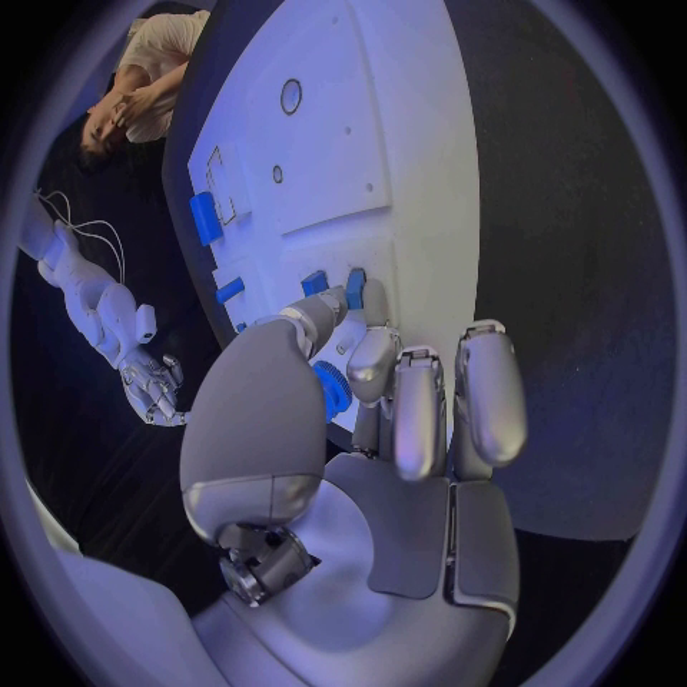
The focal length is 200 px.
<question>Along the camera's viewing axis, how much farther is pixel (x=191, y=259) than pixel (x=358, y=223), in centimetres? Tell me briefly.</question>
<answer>Roughly 25.0 cm.</answer>
